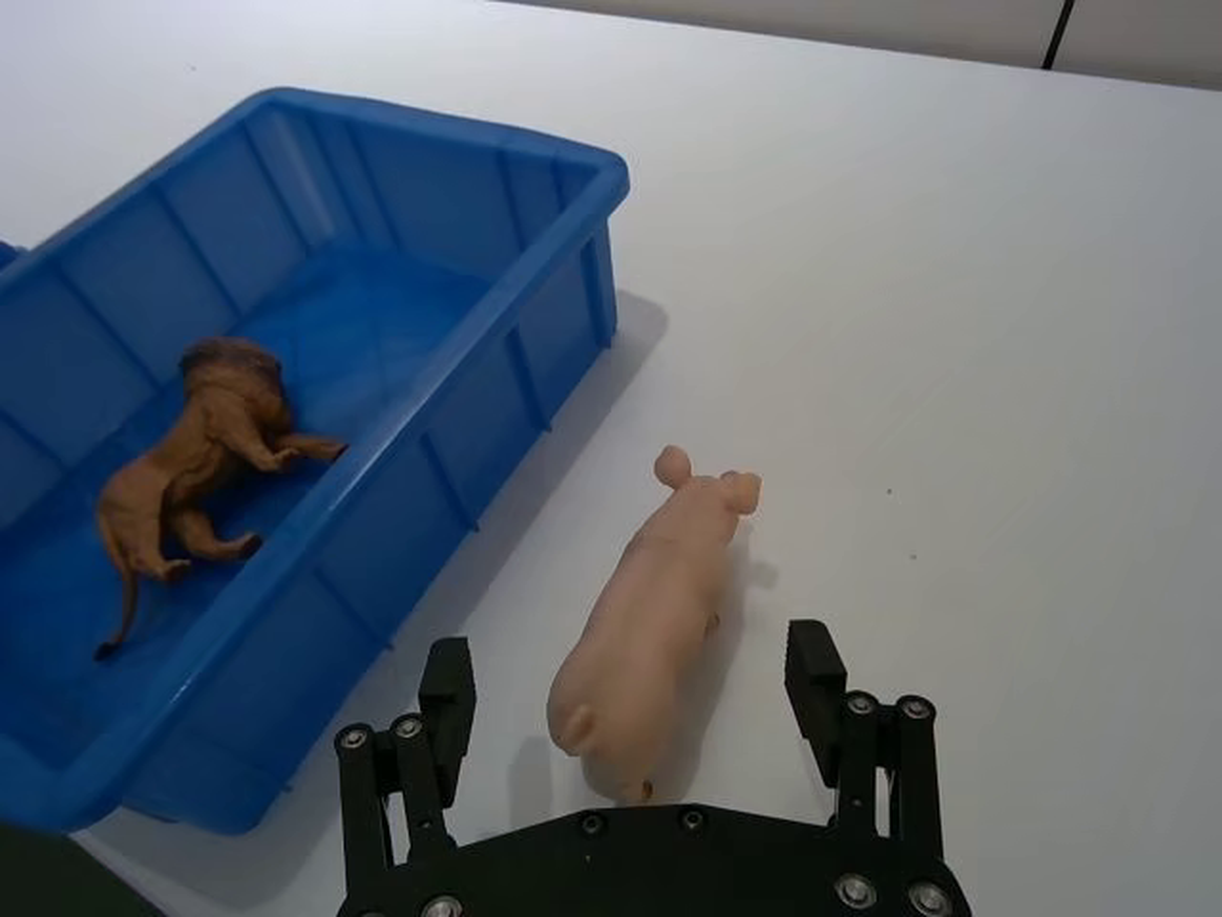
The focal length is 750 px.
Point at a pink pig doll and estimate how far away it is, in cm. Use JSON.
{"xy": [646, 616], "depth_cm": 18.0}
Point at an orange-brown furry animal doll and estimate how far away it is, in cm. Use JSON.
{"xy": [193, 465], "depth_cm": 24.8}
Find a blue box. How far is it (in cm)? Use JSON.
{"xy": [476, 411], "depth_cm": 23.1}
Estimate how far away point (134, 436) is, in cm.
29.5
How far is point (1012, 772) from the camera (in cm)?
19.5
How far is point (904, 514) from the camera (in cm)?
24.4
